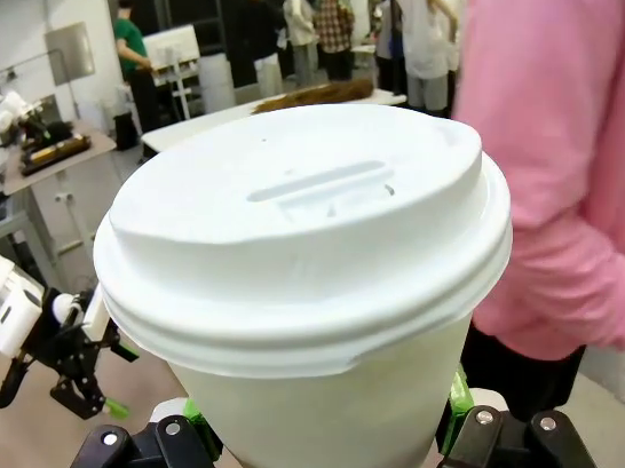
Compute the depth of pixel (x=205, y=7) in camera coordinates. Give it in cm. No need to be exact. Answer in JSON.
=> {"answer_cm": 555}
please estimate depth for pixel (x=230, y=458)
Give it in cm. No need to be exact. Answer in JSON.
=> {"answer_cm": 49}
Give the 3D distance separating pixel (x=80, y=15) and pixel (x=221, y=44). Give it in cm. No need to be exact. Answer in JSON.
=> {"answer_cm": 223}
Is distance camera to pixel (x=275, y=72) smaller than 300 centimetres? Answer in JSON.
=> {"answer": false}
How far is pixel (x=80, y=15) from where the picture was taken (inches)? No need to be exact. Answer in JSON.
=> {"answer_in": 184}
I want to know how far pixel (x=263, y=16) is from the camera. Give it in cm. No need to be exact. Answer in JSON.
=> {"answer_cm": 387}
